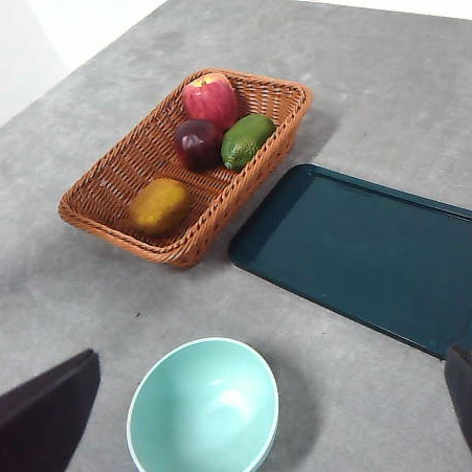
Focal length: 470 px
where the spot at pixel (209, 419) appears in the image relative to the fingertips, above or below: Below.
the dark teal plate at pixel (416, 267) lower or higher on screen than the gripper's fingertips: Higher.
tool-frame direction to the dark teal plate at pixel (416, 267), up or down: Down.
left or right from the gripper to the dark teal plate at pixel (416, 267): Right.
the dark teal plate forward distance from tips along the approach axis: 31.6 centimeters.
